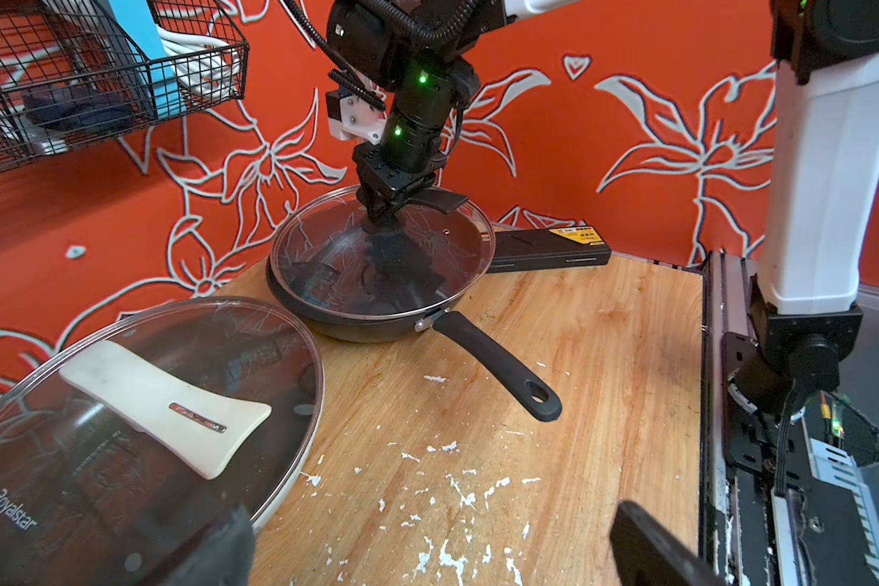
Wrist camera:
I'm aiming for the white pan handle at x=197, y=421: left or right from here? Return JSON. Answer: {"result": "left"}
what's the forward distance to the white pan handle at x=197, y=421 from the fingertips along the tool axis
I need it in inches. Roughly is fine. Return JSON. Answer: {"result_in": 5}
